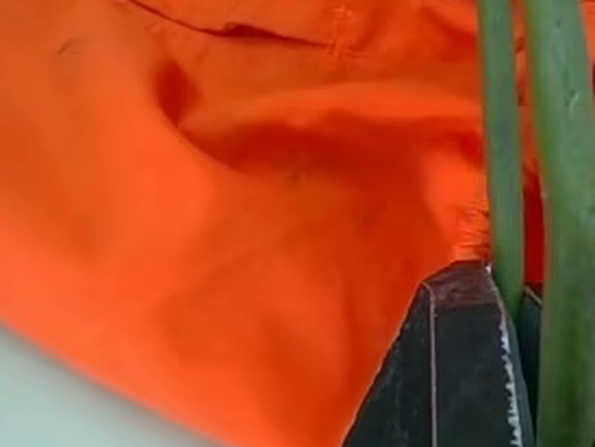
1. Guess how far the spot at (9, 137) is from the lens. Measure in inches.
7.1
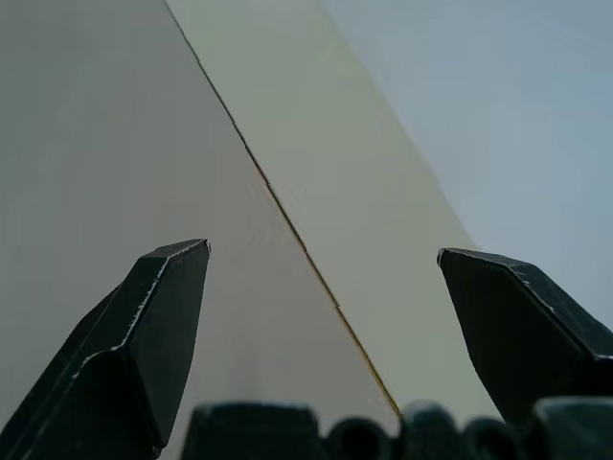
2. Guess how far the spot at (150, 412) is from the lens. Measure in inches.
2.5
